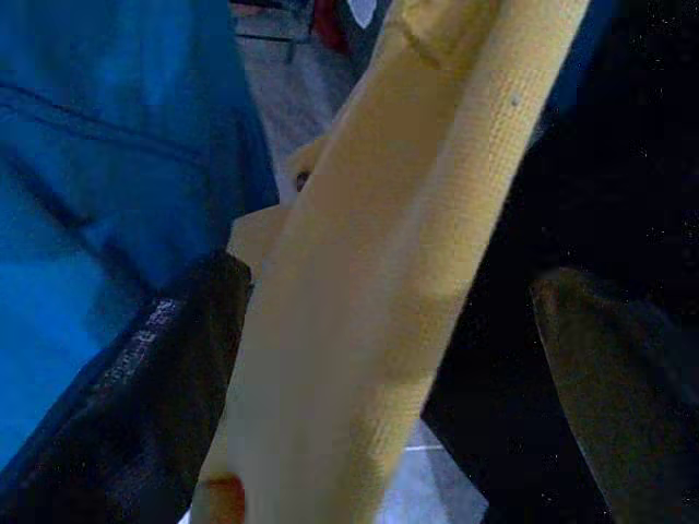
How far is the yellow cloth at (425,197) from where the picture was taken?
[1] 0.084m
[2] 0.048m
[1] 0.084m
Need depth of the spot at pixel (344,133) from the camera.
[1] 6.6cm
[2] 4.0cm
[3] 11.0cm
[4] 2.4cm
[3] 11.0cm
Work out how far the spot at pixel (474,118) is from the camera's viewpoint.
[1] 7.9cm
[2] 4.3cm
[1] 7.9cm
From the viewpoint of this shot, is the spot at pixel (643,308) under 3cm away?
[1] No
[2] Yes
[1] No
